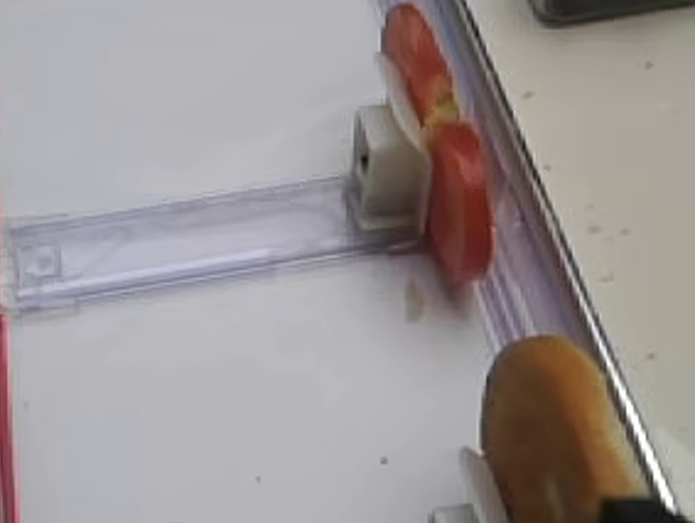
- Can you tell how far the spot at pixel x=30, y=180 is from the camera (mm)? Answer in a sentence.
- The camera is 420 mm from the spot at pixel x=30, y=180.
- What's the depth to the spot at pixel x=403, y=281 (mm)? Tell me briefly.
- About 401 mm.
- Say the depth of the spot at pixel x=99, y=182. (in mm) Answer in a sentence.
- It's roughly 421 mm from the lens.
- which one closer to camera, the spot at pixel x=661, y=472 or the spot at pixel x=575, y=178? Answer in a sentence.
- Pretty sure it's the spot at pixel x=661, y=472.
